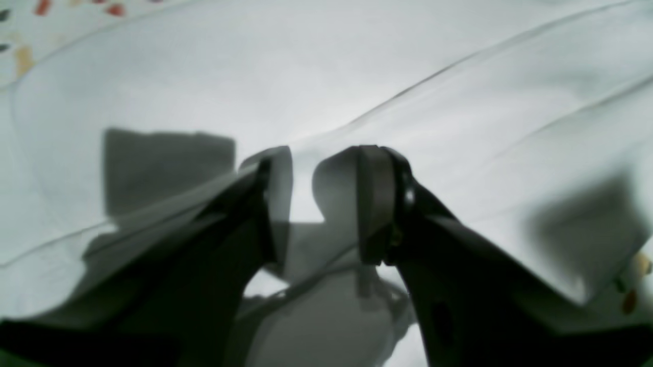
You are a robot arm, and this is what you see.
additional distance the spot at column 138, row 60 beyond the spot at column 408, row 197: 28 mm
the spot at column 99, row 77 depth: 111 mm
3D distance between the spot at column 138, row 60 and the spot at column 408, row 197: 120 mm
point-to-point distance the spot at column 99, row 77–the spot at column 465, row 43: 155 mm
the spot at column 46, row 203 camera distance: 109 mm
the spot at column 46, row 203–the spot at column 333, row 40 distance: 135 mm
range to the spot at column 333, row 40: 119 mm
